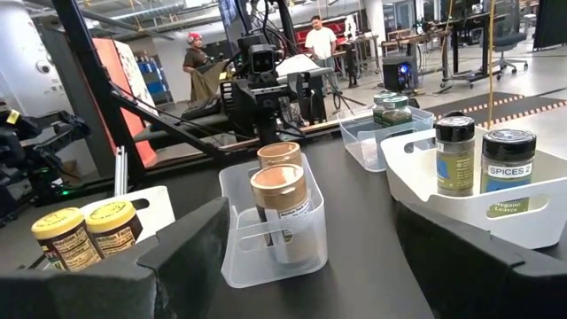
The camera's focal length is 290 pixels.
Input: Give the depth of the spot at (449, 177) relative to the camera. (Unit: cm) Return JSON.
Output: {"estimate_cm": 38.8}
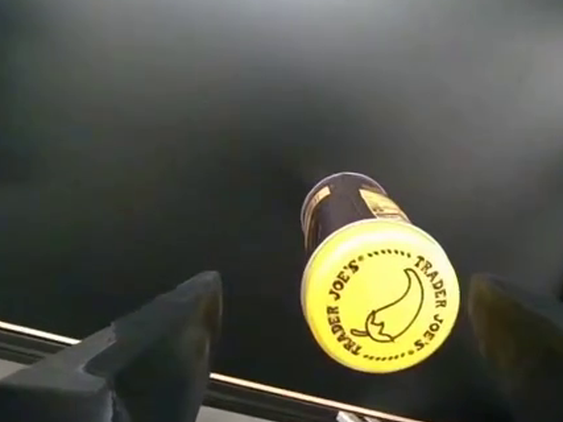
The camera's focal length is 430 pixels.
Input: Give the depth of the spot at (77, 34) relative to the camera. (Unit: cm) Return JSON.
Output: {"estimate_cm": 22.1}
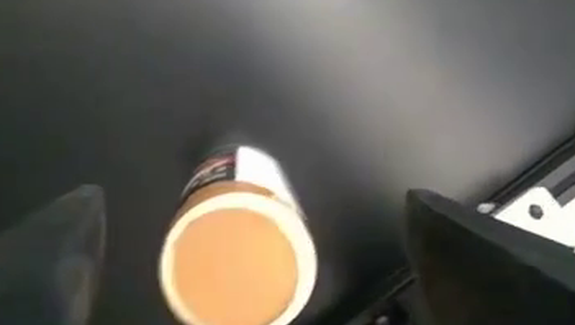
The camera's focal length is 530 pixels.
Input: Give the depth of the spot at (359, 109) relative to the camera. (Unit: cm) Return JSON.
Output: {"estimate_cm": 31.2}
